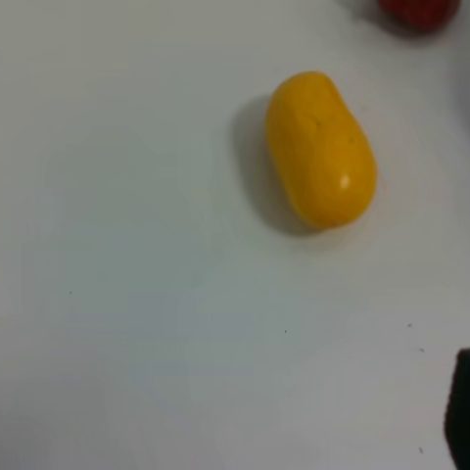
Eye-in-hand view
est. length of the mango (centimeters): 10.2
width of the mango (centimeters): 5.9
the mango distance to camera (centimeters): 35.9
